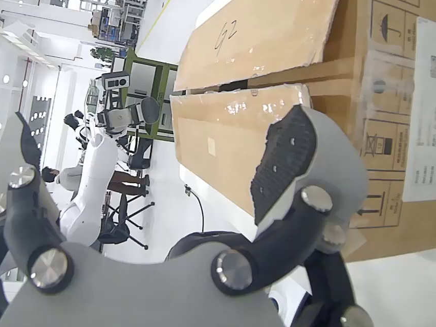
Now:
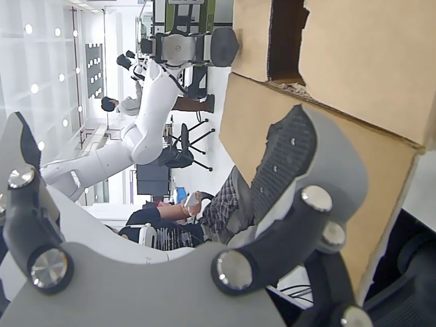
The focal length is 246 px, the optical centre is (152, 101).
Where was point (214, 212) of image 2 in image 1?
hidden
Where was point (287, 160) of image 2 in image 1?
on the gripper
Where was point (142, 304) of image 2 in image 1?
on the gripper
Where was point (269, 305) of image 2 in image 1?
on the gripper
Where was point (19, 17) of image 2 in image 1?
out of view
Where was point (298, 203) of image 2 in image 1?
on the gripper
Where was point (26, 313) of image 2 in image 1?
on the gripper
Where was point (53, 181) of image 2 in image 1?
out of view
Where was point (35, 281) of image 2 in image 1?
on the gripper
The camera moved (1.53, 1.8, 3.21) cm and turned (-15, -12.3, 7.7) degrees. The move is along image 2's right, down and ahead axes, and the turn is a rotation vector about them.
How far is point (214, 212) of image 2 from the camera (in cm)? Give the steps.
In image 1: hidden, so can't triangulate
Depth by eye ≈ 113.1 cm
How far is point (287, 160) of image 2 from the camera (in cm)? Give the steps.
In image 1: it moves with the camera, so can't triangulate
Depth by eye ≈ 8.1 cm
